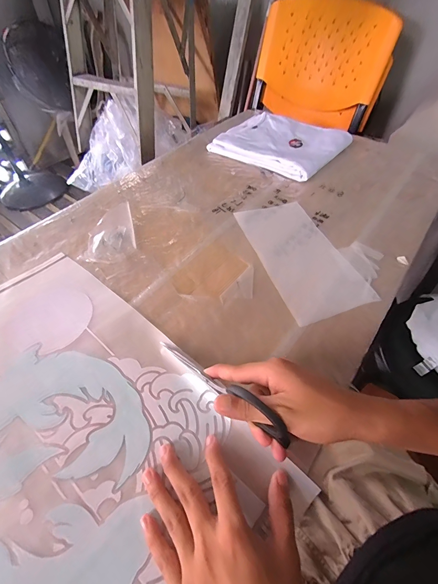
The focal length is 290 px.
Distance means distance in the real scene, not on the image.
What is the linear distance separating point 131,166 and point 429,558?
1.35m

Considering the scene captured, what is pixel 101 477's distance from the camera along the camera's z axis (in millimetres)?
286

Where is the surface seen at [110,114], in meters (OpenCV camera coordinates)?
(-0.459, -0.746, 1.239)

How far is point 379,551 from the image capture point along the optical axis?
0.39 metres

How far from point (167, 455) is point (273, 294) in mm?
243

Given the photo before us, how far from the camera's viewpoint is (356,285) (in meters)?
0.42

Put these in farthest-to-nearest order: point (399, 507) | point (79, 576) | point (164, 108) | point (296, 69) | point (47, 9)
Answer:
point (47, 9)
point (164, 108)
point (296, 69)
point (399, 507)
point (79, 576)

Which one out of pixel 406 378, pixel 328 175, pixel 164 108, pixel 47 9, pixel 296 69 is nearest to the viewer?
pixel 328 175

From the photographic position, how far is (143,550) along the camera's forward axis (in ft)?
0.84

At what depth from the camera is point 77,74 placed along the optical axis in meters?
1.27

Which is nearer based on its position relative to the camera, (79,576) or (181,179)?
(79,576)

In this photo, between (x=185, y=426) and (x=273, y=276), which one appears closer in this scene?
(x=185, y=426)

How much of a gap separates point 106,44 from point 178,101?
423 millimetres

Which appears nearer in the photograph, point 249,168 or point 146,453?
point 146,453

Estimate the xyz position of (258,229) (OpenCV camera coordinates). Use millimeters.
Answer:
(68, -107, 506)

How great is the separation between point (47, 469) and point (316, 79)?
1403 mm

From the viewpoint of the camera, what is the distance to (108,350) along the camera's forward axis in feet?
1.20

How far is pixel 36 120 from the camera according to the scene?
1970mm

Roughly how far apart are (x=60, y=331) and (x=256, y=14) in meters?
1.52

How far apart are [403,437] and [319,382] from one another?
74mm

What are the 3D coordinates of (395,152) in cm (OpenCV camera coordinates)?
(40.2, -31.9, 67.2)

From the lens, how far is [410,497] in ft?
1.47

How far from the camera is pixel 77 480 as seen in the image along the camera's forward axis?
0.927ft
